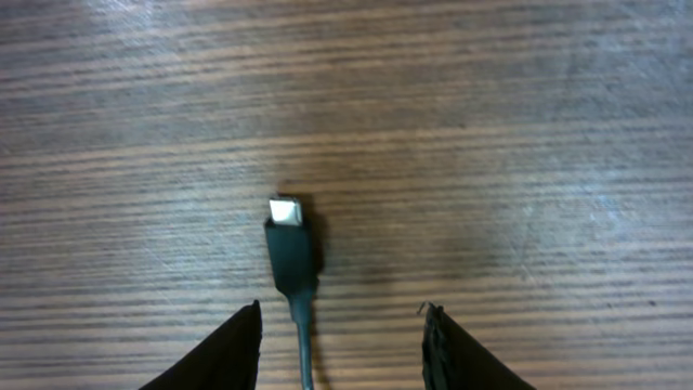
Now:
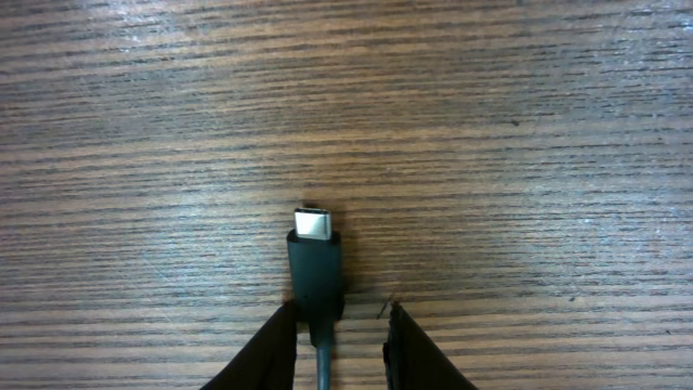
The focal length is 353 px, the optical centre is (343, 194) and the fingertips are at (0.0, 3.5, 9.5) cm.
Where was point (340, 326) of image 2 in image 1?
[318, 305]
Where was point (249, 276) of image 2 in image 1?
[239, 262]
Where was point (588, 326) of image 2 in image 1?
[539, 302]
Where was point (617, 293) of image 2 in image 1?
[563, 272]
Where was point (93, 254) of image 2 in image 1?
[101, 244]
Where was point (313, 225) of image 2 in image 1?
[286, 212]
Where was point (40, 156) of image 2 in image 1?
[54, 159]
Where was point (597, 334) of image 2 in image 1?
[547, 308]
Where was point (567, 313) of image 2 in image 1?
[521, 290]
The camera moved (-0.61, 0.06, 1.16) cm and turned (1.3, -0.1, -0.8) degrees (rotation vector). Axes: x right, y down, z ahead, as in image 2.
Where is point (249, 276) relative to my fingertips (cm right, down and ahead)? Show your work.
Match in image 1: (239, 262)
Lens distortion: small
Without the rotation = (239, 262) rotated by (-1.3, 0.1, 0.8) degrees = (238, 269)
Shift in x = 238 - 249 = -11 px
Pixels from centre = 238 - 343 = -105 px
Depth = (focal length * move right - pixels from centre * move ahead) / shift = (353 * (-0.61) - (-105) * 1.16) / (-11) = (-215.33 - (-121.8)) / (-11) = -93.53 / (-11) = 8.5 cm
Right of the camera = (x - centre x) * depth / focal length = (249 - 343) * 8.5 / 353 = -2.3 cm
Down from the camera = (y - centre y) * depth / focal length = (276 - 194) * 8.5 / 353 = 2.0 cm
Offset = (right, down, depth) - fingertips = (-2.3, 2.0, 8.5) - (0.0, 3.5, 9.5) = (-2.3, -1.5, -1.0) cm
Between the fingers? maybe
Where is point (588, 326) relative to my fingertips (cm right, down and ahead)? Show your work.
Match in image 1: (539, 302)
Lens distortion: small
Without the rotation = (539, 302) rotated by (-1.3, 0.1, 0.8) degrees = (540, 314)
Shift in x = 540 - 588 = -48 px
Pixels from centre = 540 - 343 = 197 px
Depth = (focal length * move right - pixels from centre * move ahead) / shift = (353 * (-0.61) - 197 * 1.16) / (-48) = (-215.33 - 228.52) / (-48) = -443.85 / (-48) = 9.2 cm
Right of the camera = (x - centre x) * depth / focal length = (588 - 343) * 9.2 / 353 = 6.4 cm
Down from the camera = (y - centre y) * depth / focal length = (326 - 194) * 9.2 / 353 = 3.4 cm
Offset = (right, down, depth) - fingertips = (6.4, 3.4, 9.2) - (0.0, 3.5, 9.5) = (6.4, -0.1, -0.3) cm
Between the fingers? no
